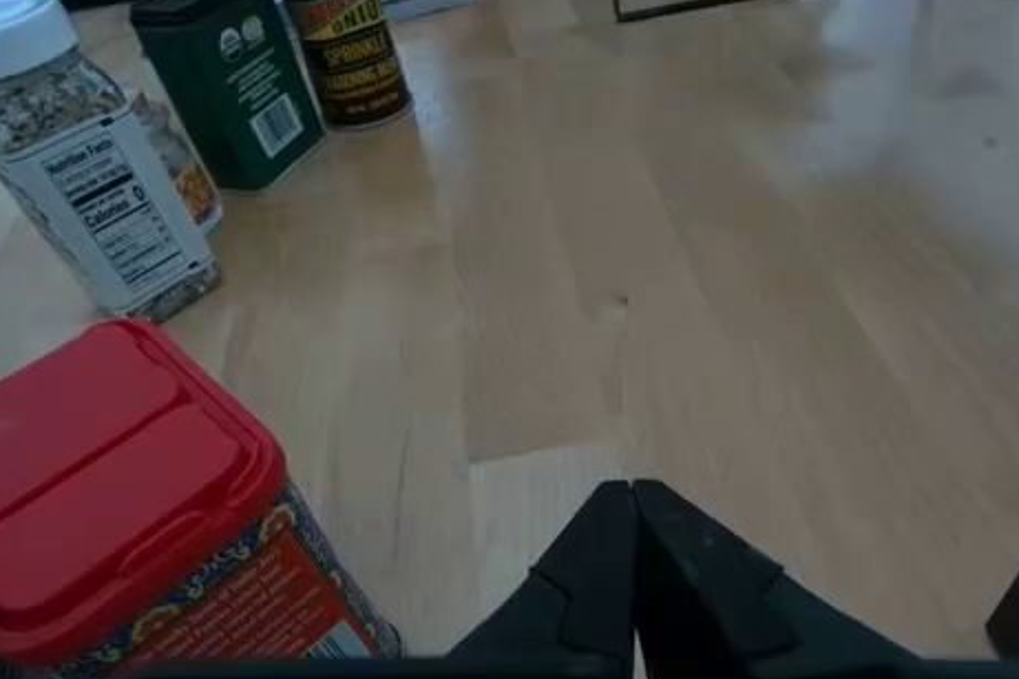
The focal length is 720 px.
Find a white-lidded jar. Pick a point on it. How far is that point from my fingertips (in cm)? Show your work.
Where the fingertips would meet: at (633, 510), depth ≈ 10.9 cm
White-lidded jar: at (49, 120), depth ≈ 22.3 cm
Ahead = object depth − fingertip depth = 22.3 − 10.9 = 11.4 cm
Right of the fingertips ≈ -17.1 cm
Down from the fingertips ≈ -10.2 cm
Distance = √(ahead² + right² + down²) = √(11.4² + (-17.1)² + (-10.2)²) = 22.9 cm
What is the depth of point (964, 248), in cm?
25.7
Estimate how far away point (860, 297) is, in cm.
24.5
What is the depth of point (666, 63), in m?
0.385
